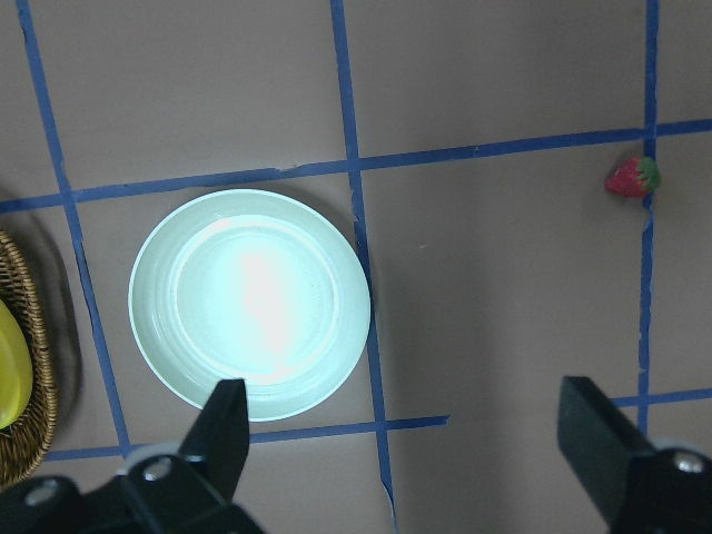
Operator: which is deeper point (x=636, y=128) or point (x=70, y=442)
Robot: point (x=70, y=442)
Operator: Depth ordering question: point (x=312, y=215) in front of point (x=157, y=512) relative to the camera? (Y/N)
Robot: N
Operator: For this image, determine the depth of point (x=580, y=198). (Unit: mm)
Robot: 428 mm
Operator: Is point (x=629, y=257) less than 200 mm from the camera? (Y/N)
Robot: N
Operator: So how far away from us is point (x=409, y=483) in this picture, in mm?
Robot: 491 mm
